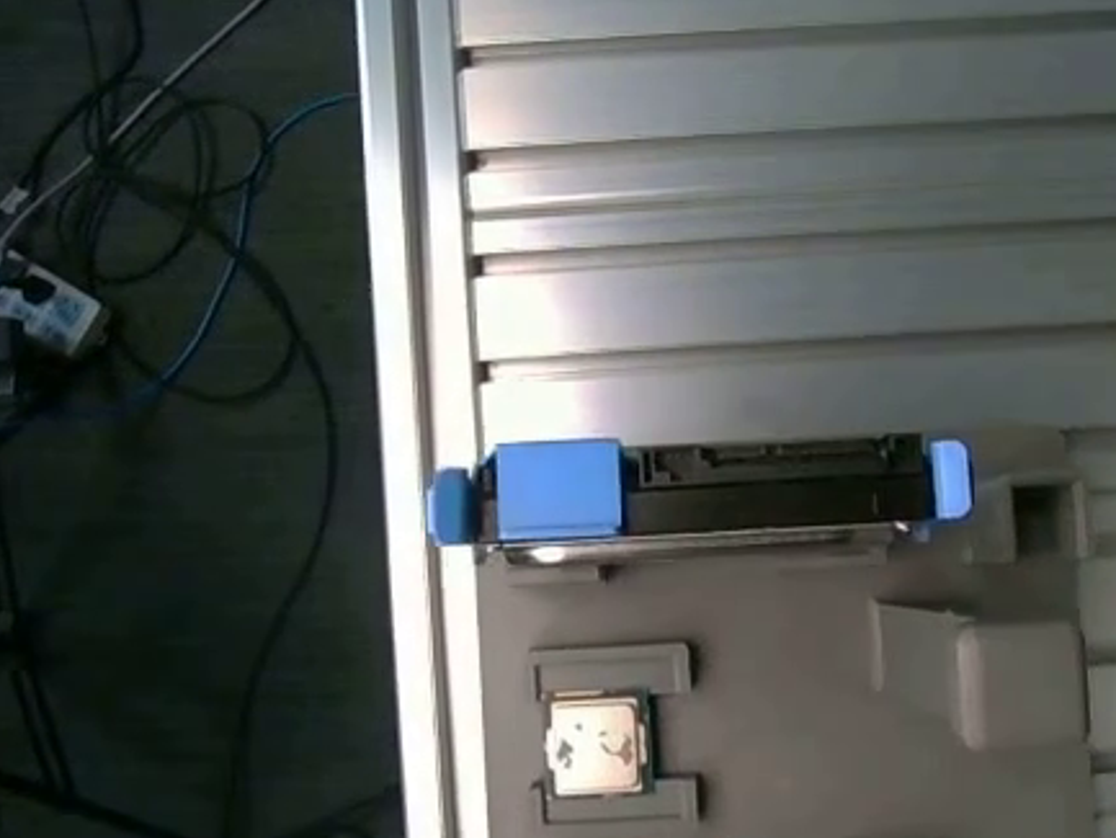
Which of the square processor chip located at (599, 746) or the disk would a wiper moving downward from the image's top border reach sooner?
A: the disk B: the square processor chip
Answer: A
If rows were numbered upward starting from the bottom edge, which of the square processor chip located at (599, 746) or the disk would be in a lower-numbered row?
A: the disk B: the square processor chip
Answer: B
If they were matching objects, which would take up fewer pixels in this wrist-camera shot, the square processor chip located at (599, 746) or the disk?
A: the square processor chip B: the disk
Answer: A
